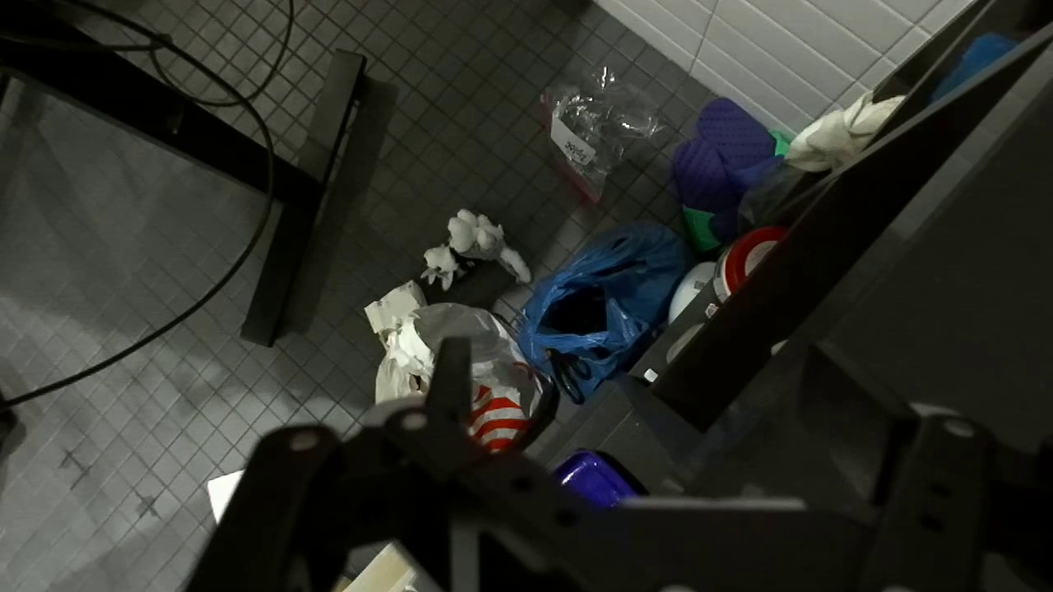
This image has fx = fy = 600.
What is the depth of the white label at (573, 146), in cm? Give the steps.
Physical size ≈ 10.1 cm
Endpoints: (550, 126), (590, 161)
Size in the image = √((590 - 550)² + (161 - 126)²) = 53 px
Distance = focal length × physical size / size in the image = 600 × 10.1 / 53 = 114.3 cm
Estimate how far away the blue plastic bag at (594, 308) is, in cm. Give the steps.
Physical size ≈ 32.9 cm
Endpoints: (541, 370), (665, 227)
Size in the image = √((665 - 541)² + (370 - 227)²) = 189 px
Distance = focal length × physical size / size in the image = 600 × 32.9 / 189 = 104.4 cm
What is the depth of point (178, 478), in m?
1.189
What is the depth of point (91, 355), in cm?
124.1
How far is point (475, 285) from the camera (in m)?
1.174
